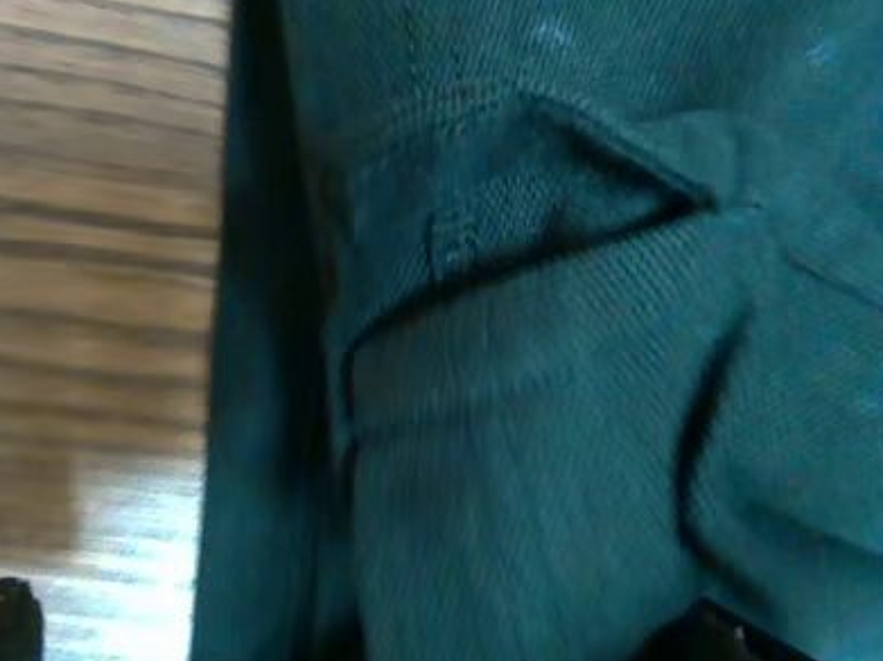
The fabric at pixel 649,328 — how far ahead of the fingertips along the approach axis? 2 centimeters
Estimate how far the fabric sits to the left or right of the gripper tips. 4 centimeters to the right
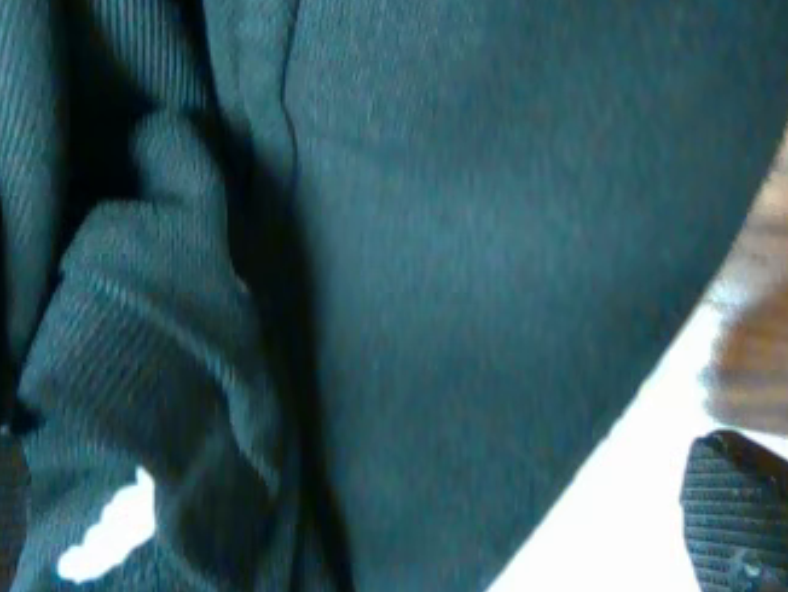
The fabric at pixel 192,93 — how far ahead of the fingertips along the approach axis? 2 centimeters
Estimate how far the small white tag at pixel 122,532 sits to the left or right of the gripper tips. 4 centimeters to the left
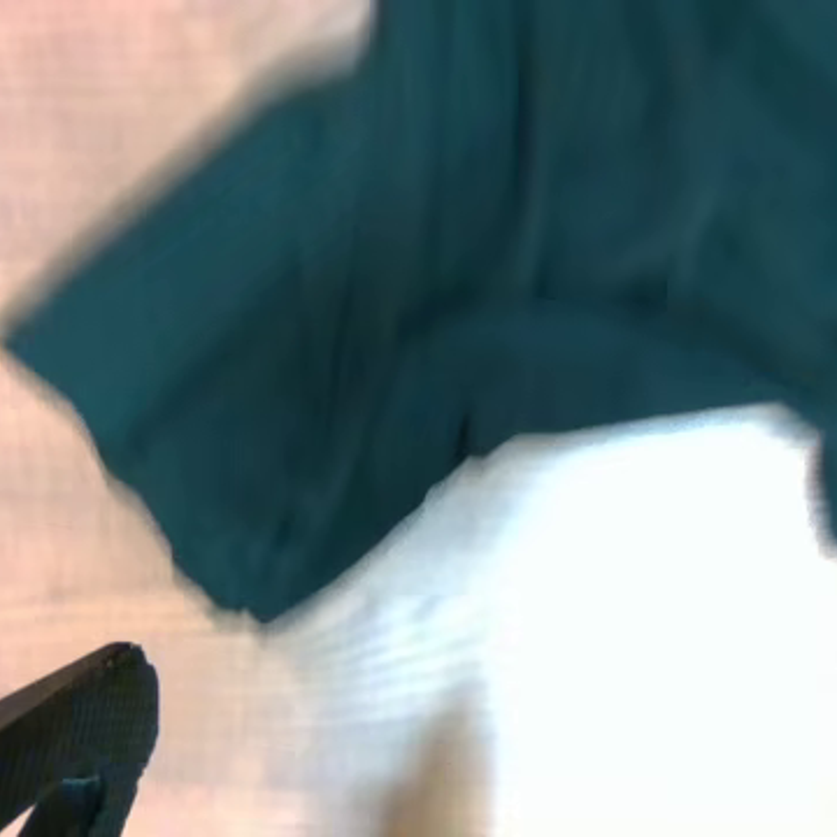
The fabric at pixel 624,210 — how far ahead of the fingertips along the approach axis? 23 centimeters
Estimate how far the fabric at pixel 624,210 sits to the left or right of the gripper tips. 4 centimeters to the right
